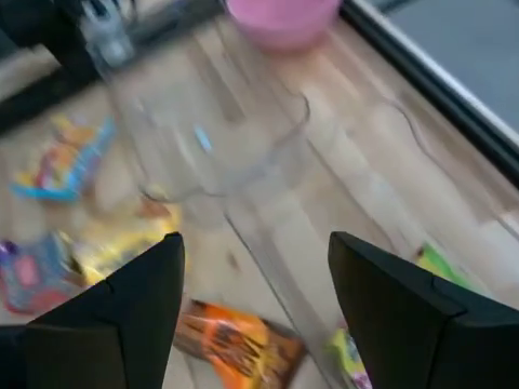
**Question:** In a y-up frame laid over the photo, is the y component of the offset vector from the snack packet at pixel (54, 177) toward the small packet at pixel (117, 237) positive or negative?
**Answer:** negative

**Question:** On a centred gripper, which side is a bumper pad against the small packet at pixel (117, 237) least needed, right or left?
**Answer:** right

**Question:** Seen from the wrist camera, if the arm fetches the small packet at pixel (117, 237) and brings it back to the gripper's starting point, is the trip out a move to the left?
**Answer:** yes

